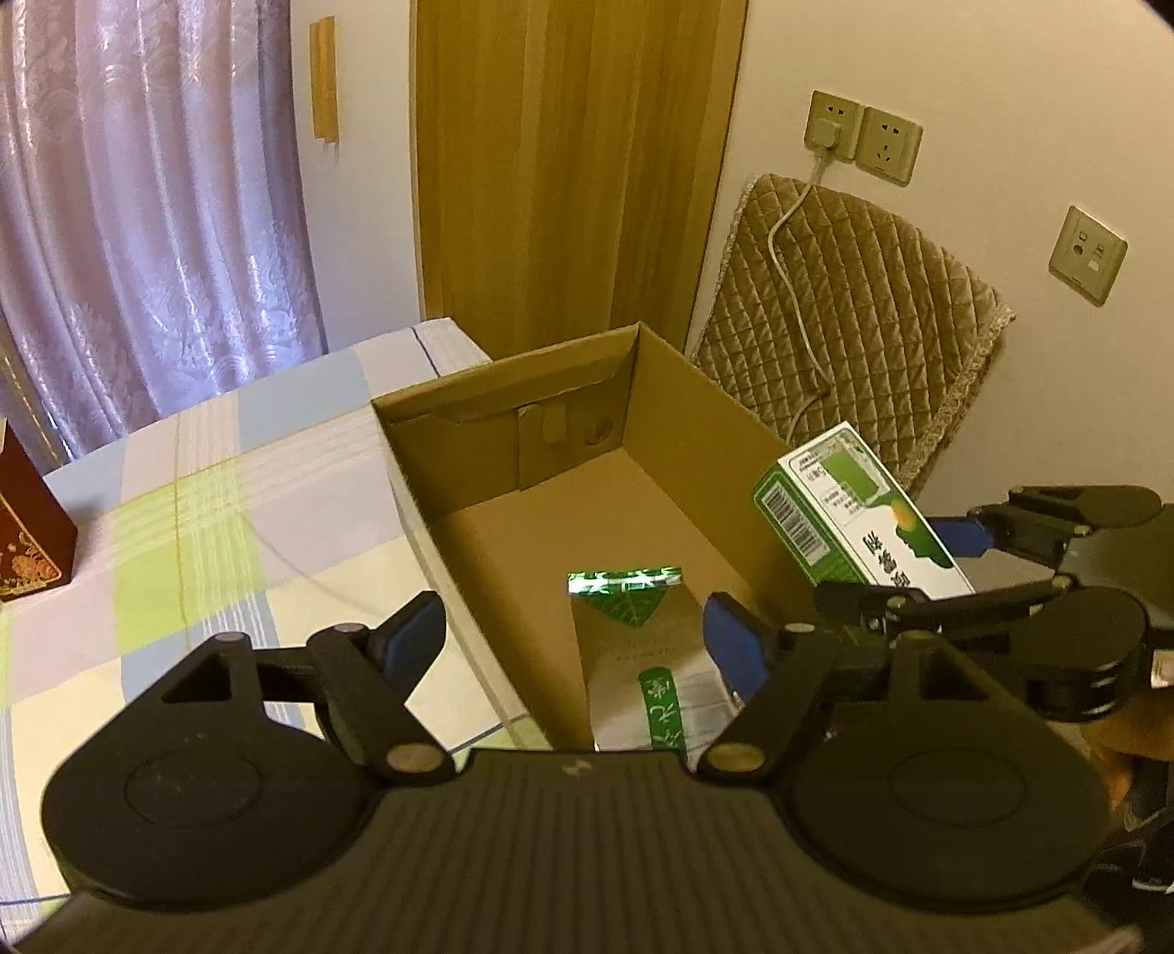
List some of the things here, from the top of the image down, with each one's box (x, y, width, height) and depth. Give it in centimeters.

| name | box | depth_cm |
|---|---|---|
| wooden door | [413, 0, 335, 357] | 60.0 |
| wall power socket | [805, 91, 59, 70] | 55.1 |
| wall power socket | [856, 107, 67, 78] | 52.8 |
| white power plug | [809, 117, 33, 33] | 58.3 |
| beige quilted chair cover | [695, 175, 319, 318] | 57.3 |
| open cardboard box | [373, 326, 439, 423] | 43.5 |
| silver green pouch | [568, 567, 167, 201] | 28.2 |

